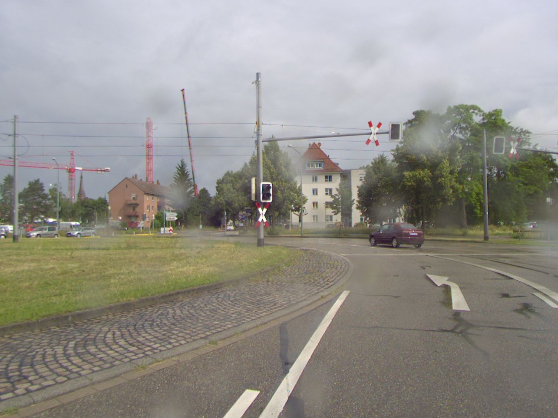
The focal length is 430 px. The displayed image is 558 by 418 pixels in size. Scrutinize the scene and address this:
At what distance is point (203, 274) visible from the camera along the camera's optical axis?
8.96 m

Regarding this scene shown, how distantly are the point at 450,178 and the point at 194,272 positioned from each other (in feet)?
119

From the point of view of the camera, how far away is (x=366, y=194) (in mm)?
54693

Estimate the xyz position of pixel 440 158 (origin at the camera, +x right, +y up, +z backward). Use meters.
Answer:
(14.06, 4.29, -38.06)

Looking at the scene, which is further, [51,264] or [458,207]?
[458,207]

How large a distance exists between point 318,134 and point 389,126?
389 cm

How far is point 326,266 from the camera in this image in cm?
1177

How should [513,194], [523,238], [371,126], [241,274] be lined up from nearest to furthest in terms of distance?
[241,274] → [371,126] → [523,238] → [513,194]

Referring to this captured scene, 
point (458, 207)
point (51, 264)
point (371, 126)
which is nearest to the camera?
point (51, 264)

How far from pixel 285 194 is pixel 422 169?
17.7m

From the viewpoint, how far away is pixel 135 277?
9005 millimetres

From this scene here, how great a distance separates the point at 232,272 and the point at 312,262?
4.14 metres

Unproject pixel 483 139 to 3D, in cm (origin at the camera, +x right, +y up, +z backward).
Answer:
(1973, 650, -4253)

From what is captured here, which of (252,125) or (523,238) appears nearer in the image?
(252,125)

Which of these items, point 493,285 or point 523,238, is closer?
point 493,285

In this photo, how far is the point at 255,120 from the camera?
21.8 metres

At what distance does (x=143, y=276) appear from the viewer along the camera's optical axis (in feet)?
29.2

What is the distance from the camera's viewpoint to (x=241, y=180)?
5378 cm

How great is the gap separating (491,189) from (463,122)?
13.8 m

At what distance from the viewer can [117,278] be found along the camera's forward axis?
28.6ft

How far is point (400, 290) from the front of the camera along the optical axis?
8716mm

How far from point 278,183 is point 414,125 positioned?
56.2 feet

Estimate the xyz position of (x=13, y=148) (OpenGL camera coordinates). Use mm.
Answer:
(-18808, 4145, -29309)
